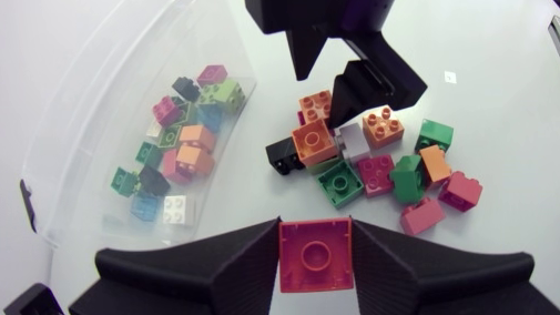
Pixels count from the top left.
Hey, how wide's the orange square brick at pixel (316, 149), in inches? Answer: 1.3
